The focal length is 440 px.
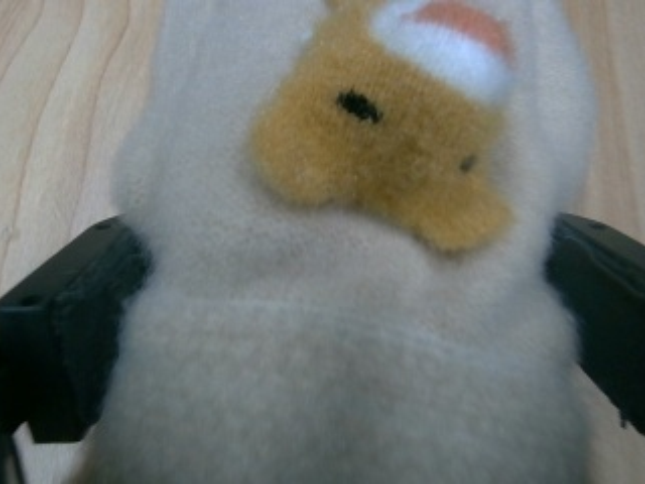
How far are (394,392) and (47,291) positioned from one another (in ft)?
0.174

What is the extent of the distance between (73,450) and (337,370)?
0.054m

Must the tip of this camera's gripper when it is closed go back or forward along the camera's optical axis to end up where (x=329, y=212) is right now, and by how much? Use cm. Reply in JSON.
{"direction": "back", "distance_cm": 3.2}

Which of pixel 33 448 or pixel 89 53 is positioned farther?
pixel 89 53

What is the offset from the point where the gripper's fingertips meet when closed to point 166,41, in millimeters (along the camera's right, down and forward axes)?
(-47, -53, 17)

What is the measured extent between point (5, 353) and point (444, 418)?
0.064m

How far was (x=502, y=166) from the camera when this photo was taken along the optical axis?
0.085m

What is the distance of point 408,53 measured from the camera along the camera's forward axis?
0.074 m

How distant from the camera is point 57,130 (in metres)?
0.115

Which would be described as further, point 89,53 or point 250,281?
point 89,53

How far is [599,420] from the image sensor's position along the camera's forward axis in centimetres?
8.5

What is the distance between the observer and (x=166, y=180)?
8.3cm

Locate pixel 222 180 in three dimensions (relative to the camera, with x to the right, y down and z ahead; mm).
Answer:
(-18, -11, 78)

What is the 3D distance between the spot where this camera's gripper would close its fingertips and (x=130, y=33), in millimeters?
86

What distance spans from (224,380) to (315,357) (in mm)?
14

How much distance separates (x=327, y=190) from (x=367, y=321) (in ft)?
0.075

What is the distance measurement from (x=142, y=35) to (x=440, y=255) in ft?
0.362

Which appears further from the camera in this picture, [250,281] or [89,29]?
[89,29]

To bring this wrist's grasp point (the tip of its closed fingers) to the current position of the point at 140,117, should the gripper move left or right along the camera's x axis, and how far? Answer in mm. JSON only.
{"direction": "left", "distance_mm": 51}

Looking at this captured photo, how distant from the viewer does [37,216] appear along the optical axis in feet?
0.345

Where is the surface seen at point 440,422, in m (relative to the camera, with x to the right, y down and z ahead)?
(0.017, 0.026, 0.064)

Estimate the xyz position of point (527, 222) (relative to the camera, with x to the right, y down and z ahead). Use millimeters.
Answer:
(39, -4, 84)

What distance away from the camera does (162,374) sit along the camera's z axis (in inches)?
2.66

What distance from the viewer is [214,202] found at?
0.250ft

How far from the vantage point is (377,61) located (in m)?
0.074
